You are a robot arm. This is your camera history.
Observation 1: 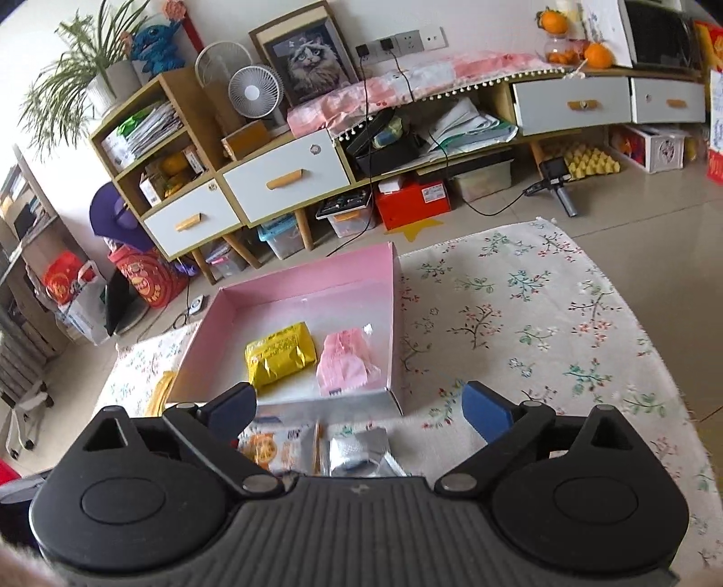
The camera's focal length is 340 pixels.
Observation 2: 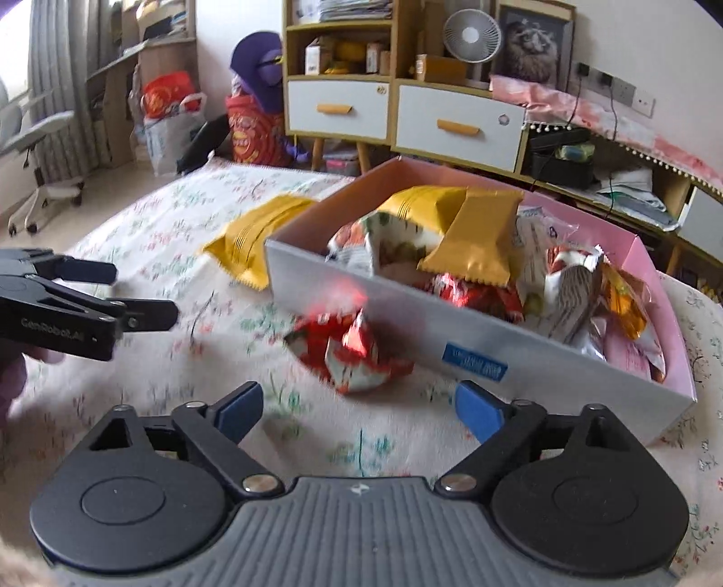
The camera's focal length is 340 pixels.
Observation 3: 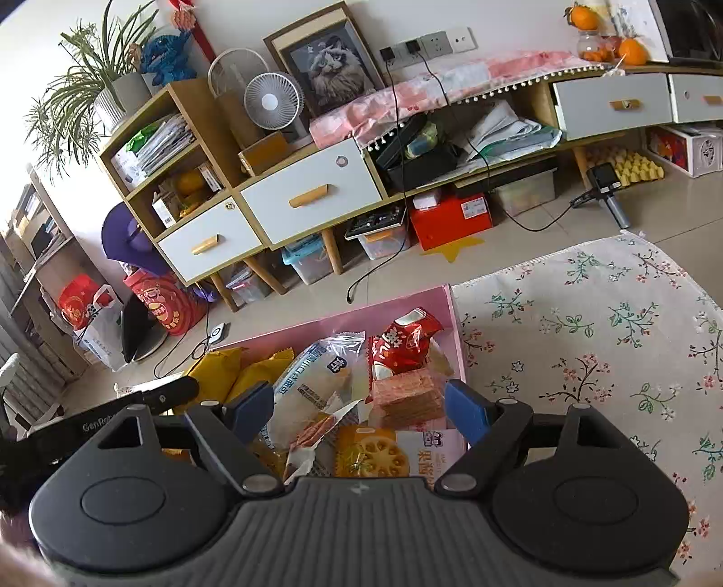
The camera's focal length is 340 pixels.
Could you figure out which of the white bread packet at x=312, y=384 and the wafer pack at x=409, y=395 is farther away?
The white bread packet.
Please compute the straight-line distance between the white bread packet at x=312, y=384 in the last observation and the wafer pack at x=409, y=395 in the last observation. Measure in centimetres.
7.9 centimetres.
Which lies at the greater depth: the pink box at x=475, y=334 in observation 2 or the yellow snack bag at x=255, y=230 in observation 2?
The yellow snack bag.
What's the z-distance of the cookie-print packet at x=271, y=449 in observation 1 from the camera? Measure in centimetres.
26.5 centimetres.
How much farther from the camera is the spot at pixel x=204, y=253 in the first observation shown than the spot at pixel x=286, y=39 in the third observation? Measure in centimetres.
41.6 centimetres.
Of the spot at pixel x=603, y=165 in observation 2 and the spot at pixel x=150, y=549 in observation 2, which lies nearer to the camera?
The spot at pixel x=150, y=549 in observation 2.
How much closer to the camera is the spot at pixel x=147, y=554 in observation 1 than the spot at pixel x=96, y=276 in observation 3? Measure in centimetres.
137.3 centimetres.
